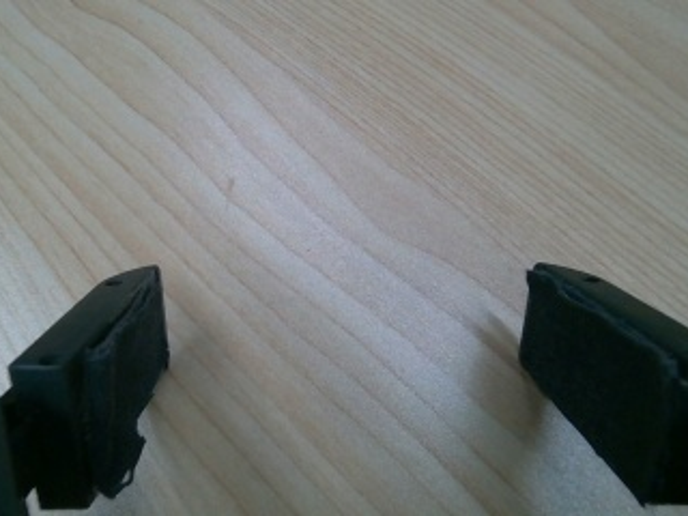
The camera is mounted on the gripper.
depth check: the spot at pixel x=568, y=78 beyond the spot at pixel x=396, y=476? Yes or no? yes
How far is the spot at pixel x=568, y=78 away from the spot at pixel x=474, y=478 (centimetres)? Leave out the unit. 12.4
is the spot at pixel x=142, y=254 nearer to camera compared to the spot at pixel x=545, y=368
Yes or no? no
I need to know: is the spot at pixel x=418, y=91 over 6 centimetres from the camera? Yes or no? yes
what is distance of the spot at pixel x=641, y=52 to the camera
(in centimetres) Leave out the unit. 16.2
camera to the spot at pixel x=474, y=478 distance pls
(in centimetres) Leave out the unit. 9.5
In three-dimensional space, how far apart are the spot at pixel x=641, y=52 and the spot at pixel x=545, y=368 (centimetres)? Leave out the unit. 13.0
